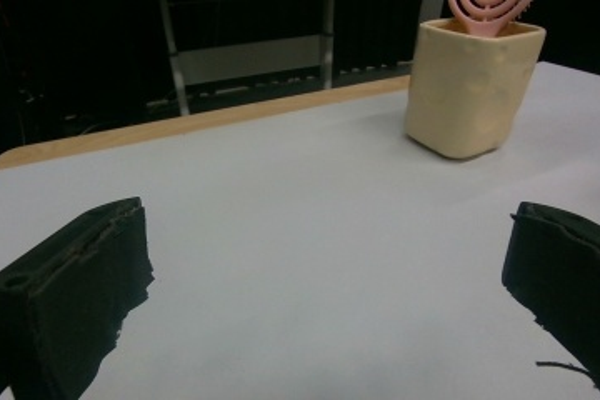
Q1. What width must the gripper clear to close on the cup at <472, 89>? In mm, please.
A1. 97 millimeters

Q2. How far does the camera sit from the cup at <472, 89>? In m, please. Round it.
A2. 0.30 meters

